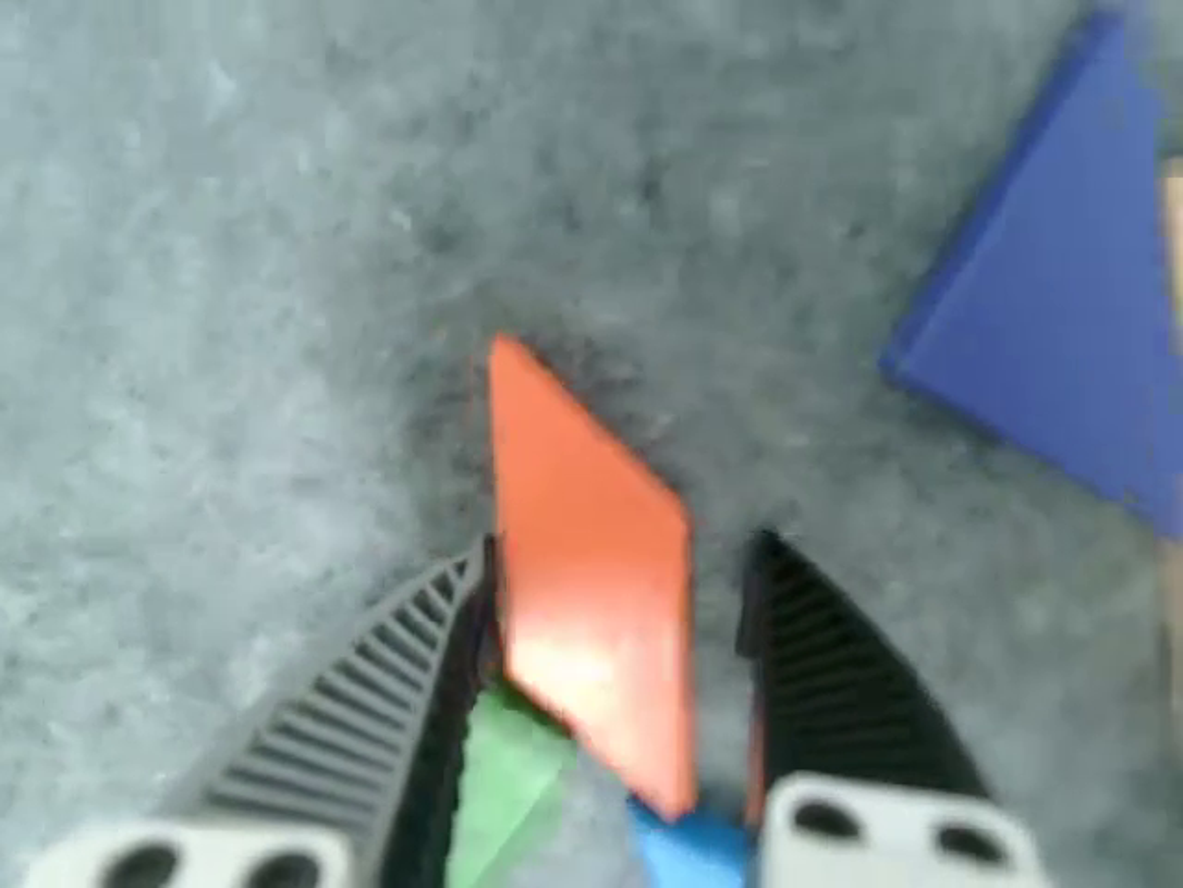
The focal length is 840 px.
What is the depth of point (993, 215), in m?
0.095
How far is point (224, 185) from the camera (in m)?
0.102
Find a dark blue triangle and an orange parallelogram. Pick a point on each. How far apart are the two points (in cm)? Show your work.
Dark blue triangle: pixel (1063, 350), depth ≈ 9.9 cm
Orange parallelogram: pixel (592, 576), depth ≈ 10.8 cm
Difference across the image ≈ 6.2 cm
Depth difference = 10.8 - 9.9 = 0.9 cm
Total distance = sqrt(difference across the image^2 + depth difference^2) = sqrt(6.2^2 + 0.9^2) = 6.3 cm
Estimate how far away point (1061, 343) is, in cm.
9.8
